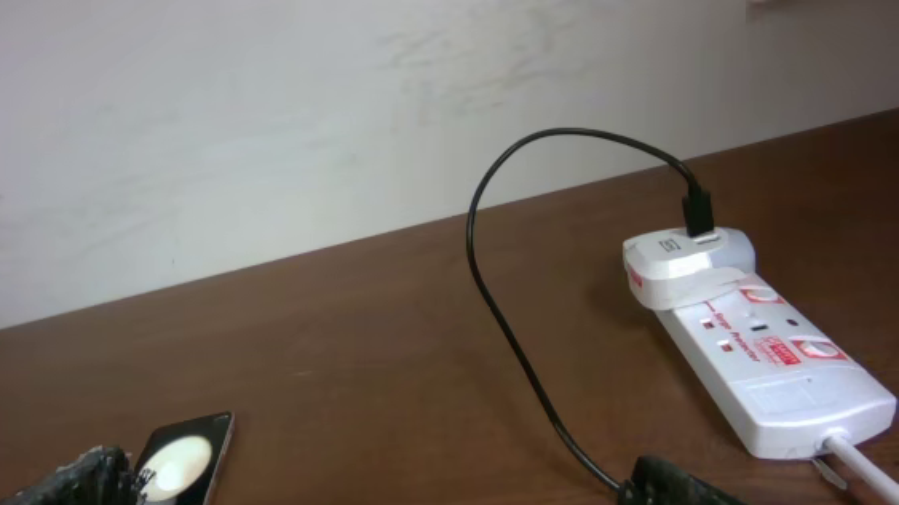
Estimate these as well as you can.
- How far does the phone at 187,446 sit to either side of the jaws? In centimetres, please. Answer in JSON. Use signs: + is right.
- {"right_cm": -14.8}
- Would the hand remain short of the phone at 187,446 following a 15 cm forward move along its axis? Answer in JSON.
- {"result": true}
